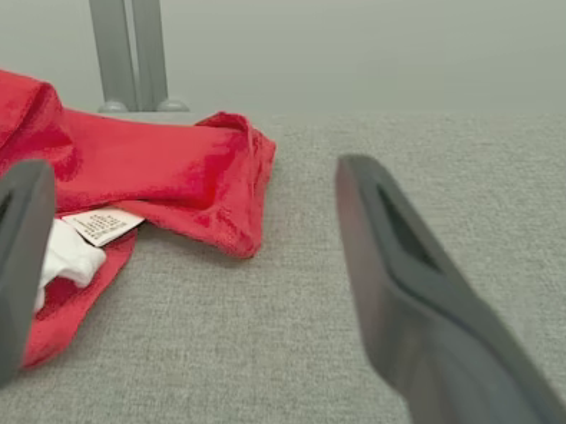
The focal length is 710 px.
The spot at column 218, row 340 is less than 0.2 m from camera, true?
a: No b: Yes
a
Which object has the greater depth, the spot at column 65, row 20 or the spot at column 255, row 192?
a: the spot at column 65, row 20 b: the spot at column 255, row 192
a
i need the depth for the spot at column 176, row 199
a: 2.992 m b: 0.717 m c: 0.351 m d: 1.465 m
c
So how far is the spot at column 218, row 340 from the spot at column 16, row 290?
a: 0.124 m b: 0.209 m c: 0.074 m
b
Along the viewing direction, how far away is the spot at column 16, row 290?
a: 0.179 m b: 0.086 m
b
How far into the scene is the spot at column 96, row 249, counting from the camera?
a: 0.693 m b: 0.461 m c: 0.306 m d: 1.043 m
c
